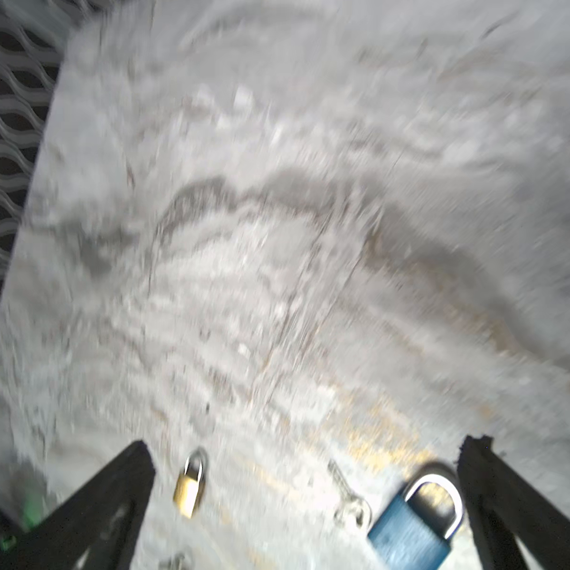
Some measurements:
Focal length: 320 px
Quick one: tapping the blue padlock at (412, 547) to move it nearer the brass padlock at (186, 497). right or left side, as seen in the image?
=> right
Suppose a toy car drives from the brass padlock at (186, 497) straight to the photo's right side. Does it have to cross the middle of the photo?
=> yes
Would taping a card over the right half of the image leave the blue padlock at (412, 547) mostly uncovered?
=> no
